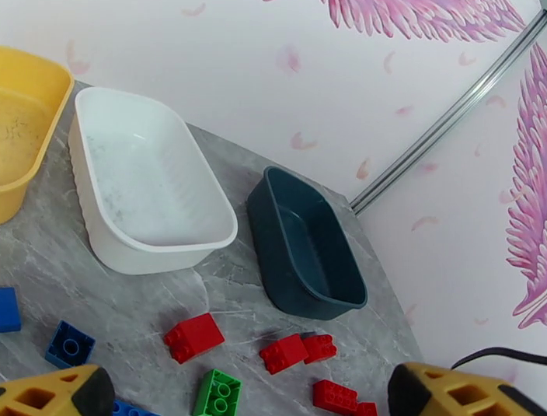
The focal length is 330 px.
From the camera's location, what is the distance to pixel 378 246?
0.851m

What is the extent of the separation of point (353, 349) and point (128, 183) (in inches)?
15.93

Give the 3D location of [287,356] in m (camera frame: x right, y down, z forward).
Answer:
(0.017, 0.157, 0.322)

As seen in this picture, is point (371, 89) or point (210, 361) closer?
point (210, 361)

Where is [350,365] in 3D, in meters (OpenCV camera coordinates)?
(0.118, 0.230, 0.430)

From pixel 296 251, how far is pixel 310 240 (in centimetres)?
5.9

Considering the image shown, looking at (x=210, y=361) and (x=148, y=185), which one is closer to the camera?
(x=210, y=361)

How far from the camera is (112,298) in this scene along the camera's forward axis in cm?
26.3

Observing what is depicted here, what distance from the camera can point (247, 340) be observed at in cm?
34.1

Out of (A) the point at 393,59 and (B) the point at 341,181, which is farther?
(B) the point at 341,181

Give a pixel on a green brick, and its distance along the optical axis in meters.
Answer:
[217,396], 0.249 meters

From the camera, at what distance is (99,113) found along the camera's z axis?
0.368 meters

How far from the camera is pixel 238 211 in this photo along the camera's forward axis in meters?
0.497

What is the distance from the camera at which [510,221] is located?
60.7 centimetres

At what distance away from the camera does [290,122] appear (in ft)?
2.149

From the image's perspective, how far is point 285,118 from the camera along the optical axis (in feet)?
2.111

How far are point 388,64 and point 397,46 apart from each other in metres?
0.047

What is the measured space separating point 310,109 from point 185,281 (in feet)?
1.479
